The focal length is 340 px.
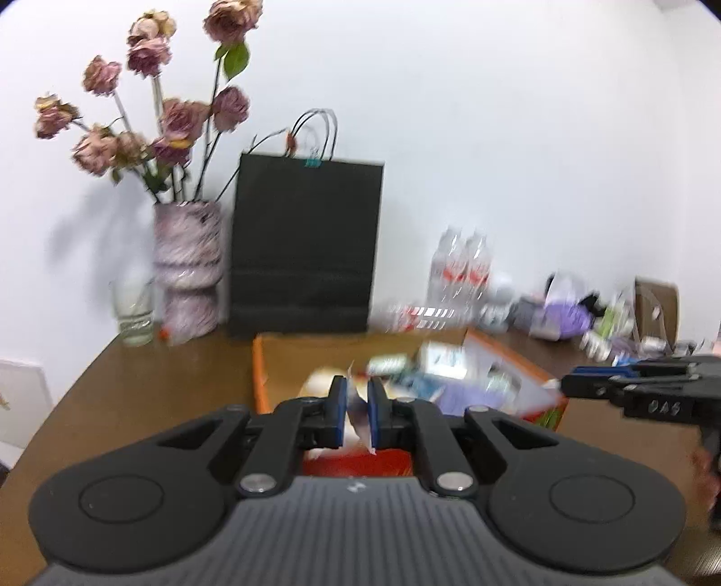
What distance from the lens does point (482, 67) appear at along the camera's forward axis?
655mm

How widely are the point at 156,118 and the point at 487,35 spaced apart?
827 millimetres

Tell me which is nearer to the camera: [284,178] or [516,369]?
[516,369]

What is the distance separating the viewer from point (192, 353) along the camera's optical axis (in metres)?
0.51

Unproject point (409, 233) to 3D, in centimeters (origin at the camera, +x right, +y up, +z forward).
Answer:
(11.4, 15.4, 73.7)

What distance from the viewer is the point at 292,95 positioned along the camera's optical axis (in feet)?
1.93

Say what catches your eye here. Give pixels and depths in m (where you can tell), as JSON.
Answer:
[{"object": "black paper bag", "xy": [304, 246], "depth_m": 0.575}, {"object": "orange box", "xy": [264, 379]}]

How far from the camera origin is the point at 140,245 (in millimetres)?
597

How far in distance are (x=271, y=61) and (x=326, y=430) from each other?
730 millimetres

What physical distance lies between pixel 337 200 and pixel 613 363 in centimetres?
70.3

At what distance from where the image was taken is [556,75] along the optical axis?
0.70m

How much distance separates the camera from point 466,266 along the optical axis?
29.11 inches

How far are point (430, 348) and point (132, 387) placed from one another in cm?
43.7

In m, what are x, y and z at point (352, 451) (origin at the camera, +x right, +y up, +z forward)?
(-0.004, -0.114, 0.241)

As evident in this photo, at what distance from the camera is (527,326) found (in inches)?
31.05

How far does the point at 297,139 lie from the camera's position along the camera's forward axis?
2.042ft

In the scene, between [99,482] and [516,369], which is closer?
[99,482]

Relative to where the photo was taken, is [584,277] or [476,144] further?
[584,277]
